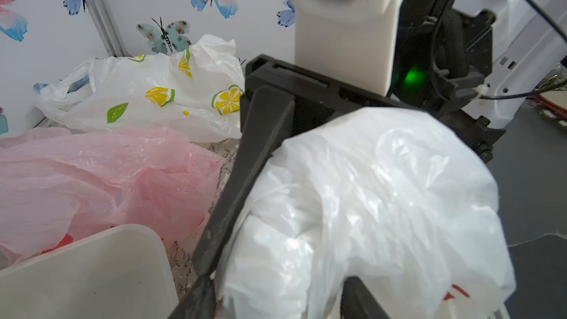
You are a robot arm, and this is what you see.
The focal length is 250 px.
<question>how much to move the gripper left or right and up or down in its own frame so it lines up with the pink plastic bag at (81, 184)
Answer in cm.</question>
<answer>left by 20.8 cm and down by 7.3 cm</answer>
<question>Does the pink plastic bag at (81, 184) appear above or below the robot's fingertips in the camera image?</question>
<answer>above</answer>
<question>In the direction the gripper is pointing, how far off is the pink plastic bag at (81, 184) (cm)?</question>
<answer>16.2 cm</answer>
